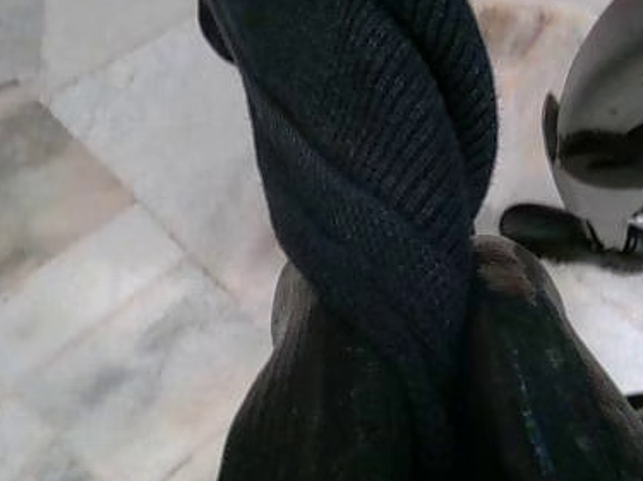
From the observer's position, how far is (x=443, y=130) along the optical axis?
0.065m

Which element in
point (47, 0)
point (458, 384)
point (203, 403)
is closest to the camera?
point (458, 384)

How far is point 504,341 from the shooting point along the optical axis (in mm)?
60

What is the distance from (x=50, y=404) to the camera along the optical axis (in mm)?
888

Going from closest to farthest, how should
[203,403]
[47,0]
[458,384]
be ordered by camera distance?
[458,384]
[203,403]
[47,0]

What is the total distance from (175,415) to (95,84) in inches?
18.94

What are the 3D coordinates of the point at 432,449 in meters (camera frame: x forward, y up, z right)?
(0.061, -0.018, 0.010)

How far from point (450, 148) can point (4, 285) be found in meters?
0.980

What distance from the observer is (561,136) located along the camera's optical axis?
0.525 meters

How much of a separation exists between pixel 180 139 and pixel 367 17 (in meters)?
0.916

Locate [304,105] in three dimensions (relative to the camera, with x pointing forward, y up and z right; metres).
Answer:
(0.069, 0.014, -0.002)

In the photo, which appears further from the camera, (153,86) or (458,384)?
(153,86)

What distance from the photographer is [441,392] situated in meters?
0.062

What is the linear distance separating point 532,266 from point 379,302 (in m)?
0.018

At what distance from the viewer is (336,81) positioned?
6.6 cm

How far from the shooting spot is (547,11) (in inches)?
36.03

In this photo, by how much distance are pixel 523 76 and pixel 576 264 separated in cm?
26.4

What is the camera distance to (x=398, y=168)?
6.4 centimetres

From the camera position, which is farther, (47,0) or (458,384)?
(47,0)

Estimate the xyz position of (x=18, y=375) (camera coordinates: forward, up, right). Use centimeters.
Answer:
(90.6, -17.2, -38.6)

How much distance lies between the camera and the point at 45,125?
99.5 centimetres

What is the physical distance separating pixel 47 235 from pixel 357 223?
0.961m

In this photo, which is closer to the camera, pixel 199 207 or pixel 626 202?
pixel 626 202
